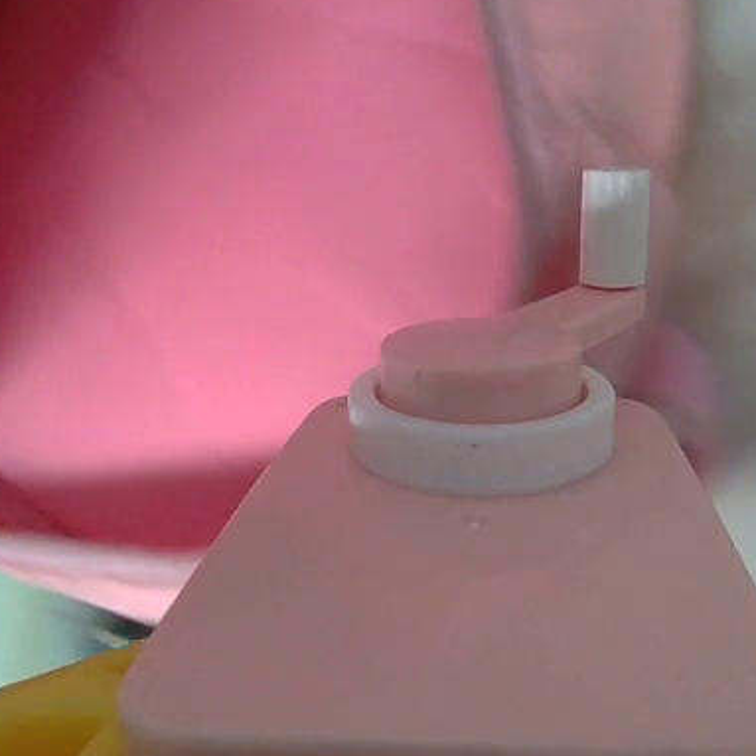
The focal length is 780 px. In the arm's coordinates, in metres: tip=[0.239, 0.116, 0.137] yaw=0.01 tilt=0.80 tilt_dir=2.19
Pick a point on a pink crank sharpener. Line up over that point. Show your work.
Pink crank sharpener: pixel (470, 583)
Spot straight below the gripper: (711, 583)
Error right in the picture: about 0.013 m, ignoring height (the point only appears left of the landing spot because of the viewpoint)
Error up in the picture: about 0.012 m
Picture right, in the arm's axes = (cos(yaw), sin(yaw)) = (cos(0.01), sin(0.01)) = (1.000, 0.010)
Picture up, in the arm's axes = (-sin(yaw), cos(yaw)) = (-0.010, 1.000)
Move = error right * picture right + error up * picture up = 0.013 * (1.000, 0.010) + 0.012 * (-0.010, 1.000) = (0.013, 0.012) m
Target = tip + move = (0.239, 0.116) + (0.013, 0.012) = (0.252, 0.128) m
Length of the move = sqrt(0.013^2 + 0.012^2) = 0.018 m
Already lined up (within 0.02 m)? 0.018 < 0.02, so yes
